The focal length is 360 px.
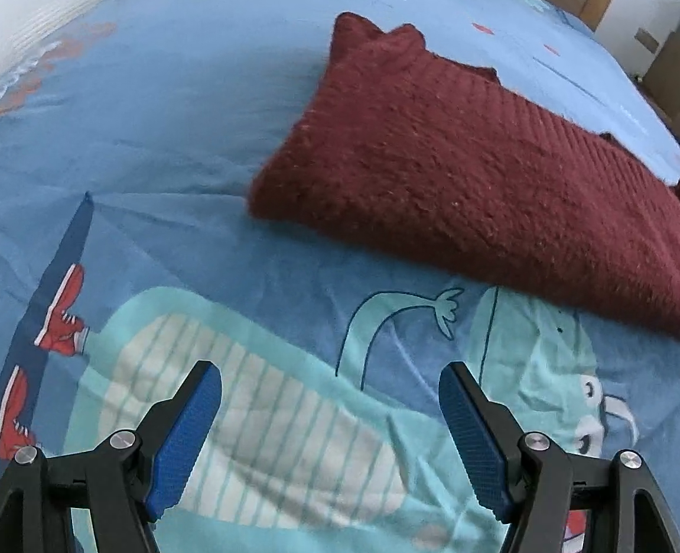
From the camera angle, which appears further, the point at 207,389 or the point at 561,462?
the point at 207,389

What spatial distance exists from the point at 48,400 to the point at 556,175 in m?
0.318

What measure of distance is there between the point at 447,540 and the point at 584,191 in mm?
228

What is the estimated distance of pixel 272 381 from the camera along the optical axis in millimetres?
147

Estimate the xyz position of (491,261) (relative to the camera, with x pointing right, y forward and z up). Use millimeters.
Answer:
(76, 170, 7)

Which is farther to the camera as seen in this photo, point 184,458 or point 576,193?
point 576,193

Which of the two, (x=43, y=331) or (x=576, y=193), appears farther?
(x=576, y=193)

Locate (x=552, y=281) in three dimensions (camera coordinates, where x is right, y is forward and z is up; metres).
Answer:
(0.118, 0.177, -0.003)

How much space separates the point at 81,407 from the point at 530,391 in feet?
0.715

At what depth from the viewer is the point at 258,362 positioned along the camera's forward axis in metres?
0.150

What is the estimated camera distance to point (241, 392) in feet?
0.466

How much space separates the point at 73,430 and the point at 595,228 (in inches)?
12.03

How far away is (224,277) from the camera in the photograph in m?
0.166

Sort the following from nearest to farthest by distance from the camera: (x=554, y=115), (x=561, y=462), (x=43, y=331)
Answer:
(x=561, y=462)
(x=43, y=331)
(x=554, y=115)

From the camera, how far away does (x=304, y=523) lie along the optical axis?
12.0cm

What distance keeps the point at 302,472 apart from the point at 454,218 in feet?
0.430

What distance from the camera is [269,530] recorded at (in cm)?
11.7

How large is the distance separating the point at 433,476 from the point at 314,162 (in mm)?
149

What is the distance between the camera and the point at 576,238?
0.590 feet

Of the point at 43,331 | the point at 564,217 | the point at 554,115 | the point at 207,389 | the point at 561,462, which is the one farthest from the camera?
the point at 554,115

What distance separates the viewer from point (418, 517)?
126mm

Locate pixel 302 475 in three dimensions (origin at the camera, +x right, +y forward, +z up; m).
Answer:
(-0.014, 0.129, -0.079)

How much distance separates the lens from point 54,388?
12.3 cm
